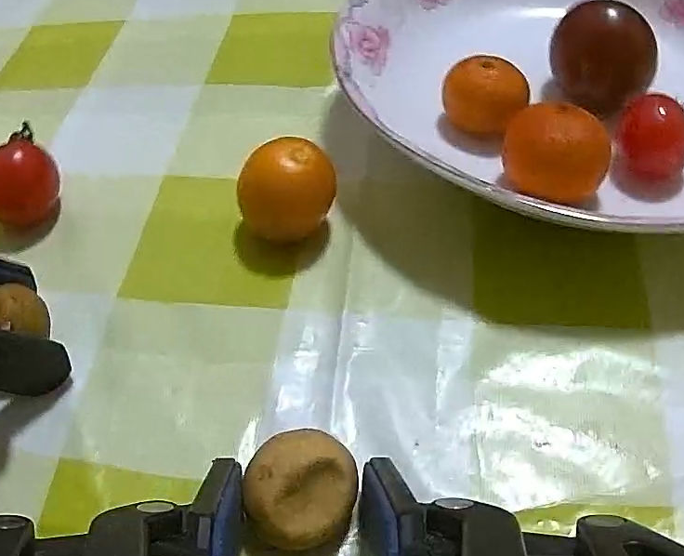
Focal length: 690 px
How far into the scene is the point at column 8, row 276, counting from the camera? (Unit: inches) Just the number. 7.6
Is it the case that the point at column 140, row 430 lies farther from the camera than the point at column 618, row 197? nope
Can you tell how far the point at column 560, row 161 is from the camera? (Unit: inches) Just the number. 7.9
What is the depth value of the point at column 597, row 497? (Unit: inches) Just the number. 6.3
